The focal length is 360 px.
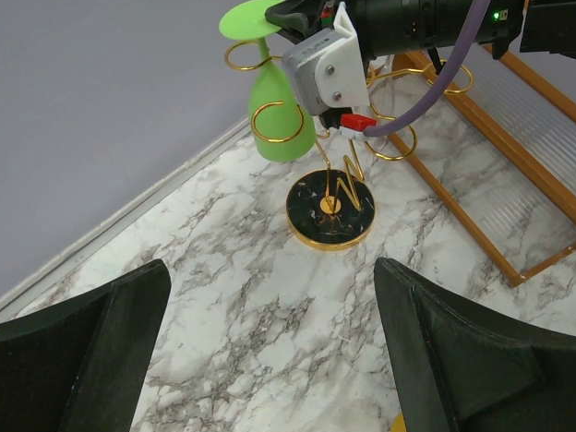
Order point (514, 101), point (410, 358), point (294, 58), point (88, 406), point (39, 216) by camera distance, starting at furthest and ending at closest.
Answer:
point (514, 101), point (39, 216), point (294, 58), point (410, 358), point (88, 406)

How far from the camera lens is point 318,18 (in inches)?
10.26

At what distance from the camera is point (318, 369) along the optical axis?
1.692 feet

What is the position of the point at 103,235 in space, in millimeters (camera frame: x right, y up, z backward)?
(-326, -35, -637)

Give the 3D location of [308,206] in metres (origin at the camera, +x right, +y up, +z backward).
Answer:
(0.036, 0.016, -0.626)

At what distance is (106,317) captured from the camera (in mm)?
96

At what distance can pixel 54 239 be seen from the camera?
0.599m

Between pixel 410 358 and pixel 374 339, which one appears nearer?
pixel 410 358

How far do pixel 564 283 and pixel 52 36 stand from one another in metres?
0.794

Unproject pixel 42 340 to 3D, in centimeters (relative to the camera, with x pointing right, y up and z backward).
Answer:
(-5.0, -2.5, -7.2)

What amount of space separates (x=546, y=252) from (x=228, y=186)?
1.832 feet

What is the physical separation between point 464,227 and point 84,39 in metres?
0.626

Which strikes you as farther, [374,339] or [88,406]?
[374,339]

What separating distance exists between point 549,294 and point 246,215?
50.7cm

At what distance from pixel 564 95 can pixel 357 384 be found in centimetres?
57.8

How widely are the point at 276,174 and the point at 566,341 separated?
0.632 metres

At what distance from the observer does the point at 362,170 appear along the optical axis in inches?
26.84

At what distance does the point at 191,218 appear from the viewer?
0.646 meters

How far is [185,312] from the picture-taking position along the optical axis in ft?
1.847

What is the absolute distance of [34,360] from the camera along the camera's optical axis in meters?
0.069

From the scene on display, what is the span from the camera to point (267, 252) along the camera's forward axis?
0.608 meters

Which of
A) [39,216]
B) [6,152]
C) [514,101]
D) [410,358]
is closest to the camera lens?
[410,358]
